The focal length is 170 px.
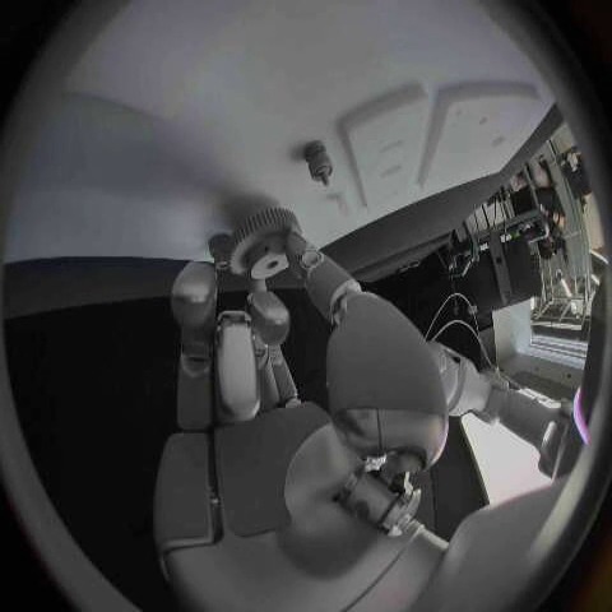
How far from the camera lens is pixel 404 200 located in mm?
180

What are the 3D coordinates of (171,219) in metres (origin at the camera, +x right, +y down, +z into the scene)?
(-0.090, -0.048, 0.095)

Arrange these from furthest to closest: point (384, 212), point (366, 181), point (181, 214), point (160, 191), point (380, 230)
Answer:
point (380, 230) → point (384, 212) → point (366, 181) → point (181, 214) → point (160, 191)

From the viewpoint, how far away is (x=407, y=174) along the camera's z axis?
12.1 cm

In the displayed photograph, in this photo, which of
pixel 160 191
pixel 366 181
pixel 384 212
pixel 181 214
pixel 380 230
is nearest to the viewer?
pixel 160 191

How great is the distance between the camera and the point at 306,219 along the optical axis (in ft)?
0.561

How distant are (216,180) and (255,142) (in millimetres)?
31

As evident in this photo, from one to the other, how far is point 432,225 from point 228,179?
45.4cm

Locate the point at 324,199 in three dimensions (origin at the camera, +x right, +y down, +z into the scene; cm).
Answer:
(2.2, -7.7, 14.3)

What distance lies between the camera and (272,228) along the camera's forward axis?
0.377 ft

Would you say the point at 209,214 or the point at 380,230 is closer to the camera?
the point at 209,214

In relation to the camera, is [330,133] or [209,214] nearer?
[330,133]

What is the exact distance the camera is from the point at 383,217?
9.11 inches

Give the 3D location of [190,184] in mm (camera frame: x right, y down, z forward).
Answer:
(-63, -57, 78)

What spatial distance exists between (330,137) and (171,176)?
0.091 meters

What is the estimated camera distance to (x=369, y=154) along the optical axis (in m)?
0.092

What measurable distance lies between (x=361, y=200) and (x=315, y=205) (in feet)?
0.176

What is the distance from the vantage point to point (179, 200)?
8.4cm

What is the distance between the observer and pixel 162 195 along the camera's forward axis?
0.242ft

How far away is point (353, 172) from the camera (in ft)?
0.381

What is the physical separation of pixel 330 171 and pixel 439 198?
0.232 meters

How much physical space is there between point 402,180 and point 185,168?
0.171m
